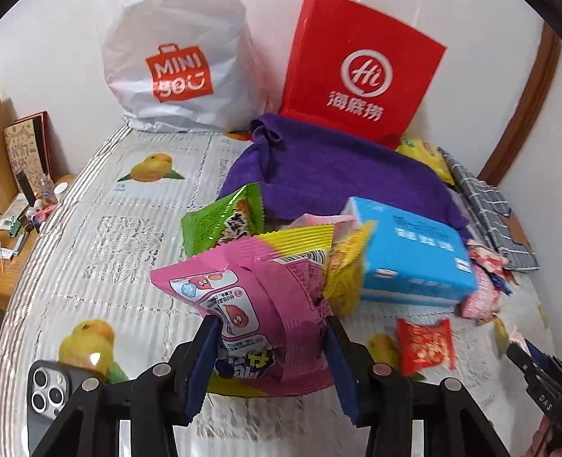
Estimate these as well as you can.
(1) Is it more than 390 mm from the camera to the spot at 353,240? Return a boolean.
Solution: False
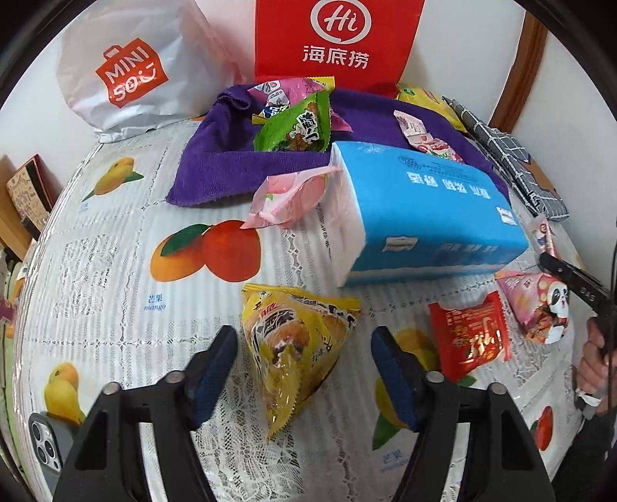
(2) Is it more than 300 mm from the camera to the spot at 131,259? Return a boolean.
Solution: False
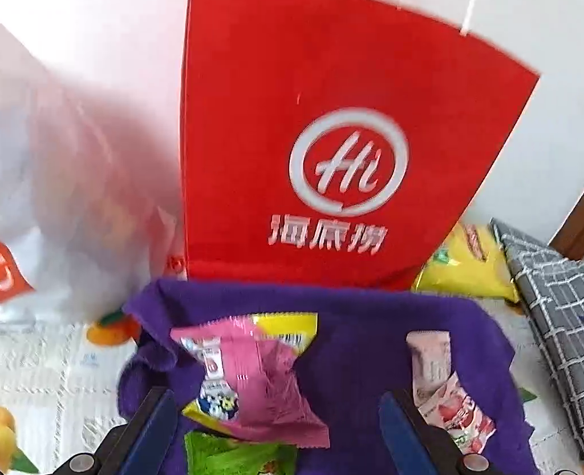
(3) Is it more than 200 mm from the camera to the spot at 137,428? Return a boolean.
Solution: False
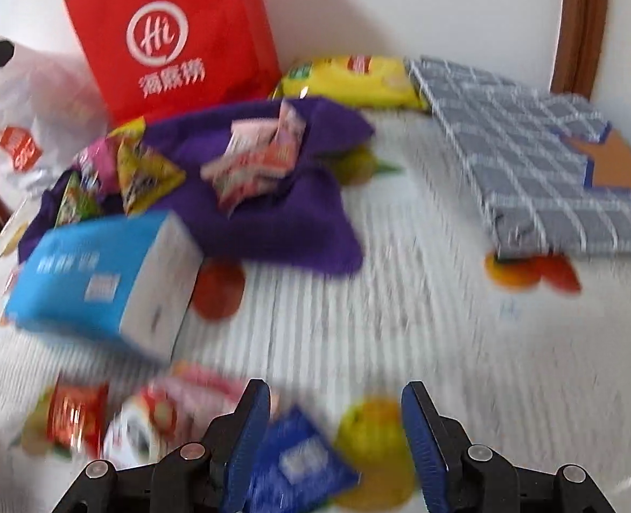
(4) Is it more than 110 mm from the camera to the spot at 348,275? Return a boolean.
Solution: True
